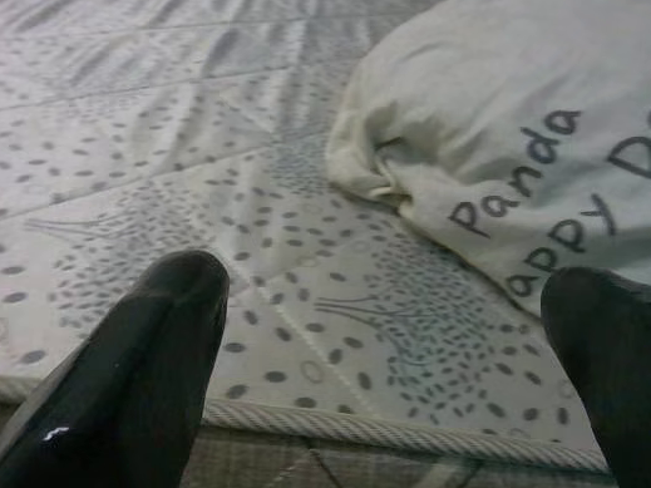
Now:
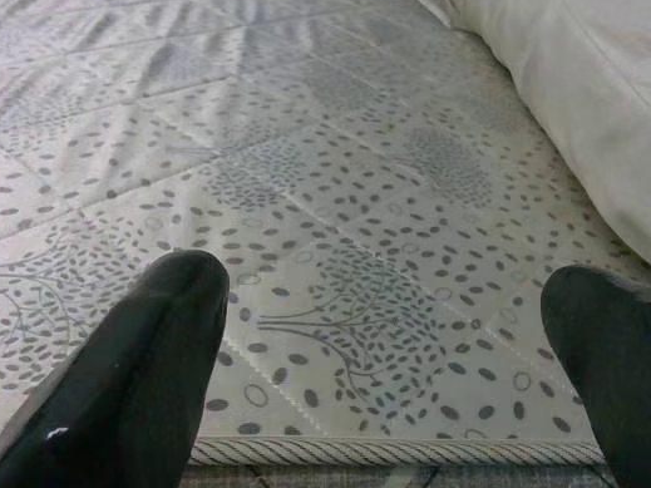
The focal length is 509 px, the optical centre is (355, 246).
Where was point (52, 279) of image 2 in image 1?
[123, 240]
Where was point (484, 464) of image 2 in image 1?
[528, 463]
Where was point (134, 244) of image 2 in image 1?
[200, 216]
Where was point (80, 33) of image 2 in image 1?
[151, 11]
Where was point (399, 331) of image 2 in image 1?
[450, 327]
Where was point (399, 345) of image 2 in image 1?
[450, 341]
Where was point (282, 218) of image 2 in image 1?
[340, 208]
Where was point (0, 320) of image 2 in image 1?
[76, 274]
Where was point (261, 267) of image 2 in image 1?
[319, 252]
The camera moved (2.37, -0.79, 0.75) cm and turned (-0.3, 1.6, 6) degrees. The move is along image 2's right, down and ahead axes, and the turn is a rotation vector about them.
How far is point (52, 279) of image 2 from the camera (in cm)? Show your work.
Same point in image 1: (123, 240)
Lens distortion: small
Corrected for the turn = (123, 240) rotated by (0.3, -1.6, -6) degrees = (106, 263)
Parallax in x = 106 - 52 = 54 px
Pixels from centre = 106 - 355 = -249 px
Depth = (focal length · move right - pixels from centre · move ahead) / parallax = (509 · 2.37 - (-249) · 0.75) / 54 = (1206.33 - (-186.75)) / 54 = 1393.08 / 54 = 25.8 cm
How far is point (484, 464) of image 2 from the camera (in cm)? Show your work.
Same point in image 1: (528, 463)
Lens distortion: small
Corrected for the turn = (528, 463) rotated by (0.3, -1.6, -6) degrees = (533, 440)
Parallax in x = 533 - 484 = 49 px
Pixels from centre = 533 - 355 = 178 px
Depth = (focal length · move right - pixels from centre · move ahead) / parallax = (509 · 2.37 - 178 · 0.75) / 49 = (1206.33 - 133.5) / 49 = 1072.83 / 49 = 21.9 cm
